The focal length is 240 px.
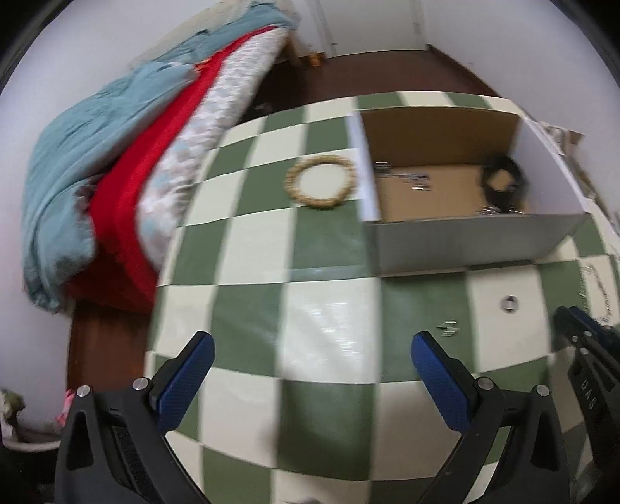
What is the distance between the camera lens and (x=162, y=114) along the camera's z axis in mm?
454

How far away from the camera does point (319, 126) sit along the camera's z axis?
28.7 cm

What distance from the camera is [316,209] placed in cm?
22.4

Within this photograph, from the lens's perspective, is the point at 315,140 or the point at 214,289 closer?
the point at 214,289

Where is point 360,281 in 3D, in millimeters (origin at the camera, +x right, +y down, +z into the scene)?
(38, 14, 182)

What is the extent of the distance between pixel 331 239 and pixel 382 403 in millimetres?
139

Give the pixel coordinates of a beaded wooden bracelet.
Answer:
[321,181]

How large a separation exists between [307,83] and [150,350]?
1744 mm

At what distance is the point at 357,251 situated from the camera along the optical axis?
19.4 cm

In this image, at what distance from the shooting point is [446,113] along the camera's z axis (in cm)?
15.3

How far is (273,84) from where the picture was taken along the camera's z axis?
4.745 feet

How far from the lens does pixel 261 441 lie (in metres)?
0.146

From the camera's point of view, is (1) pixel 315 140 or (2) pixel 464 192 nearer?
(2) pixel 464 192

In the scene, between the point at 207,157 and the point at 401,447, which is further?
the point at 207,157

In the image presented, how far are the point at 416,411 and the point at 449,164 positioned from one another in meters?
0.230

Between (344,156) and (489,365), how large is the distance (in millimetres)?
248

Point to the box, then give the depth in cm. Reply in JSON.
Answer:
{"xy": [465, 244], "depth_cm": 13.1}

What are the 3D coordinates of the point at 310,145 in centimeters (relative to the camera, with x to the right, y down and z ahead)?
(-0.2, -14.7, 27.2)

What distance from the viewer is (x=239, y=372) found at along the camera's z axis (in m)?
0.176
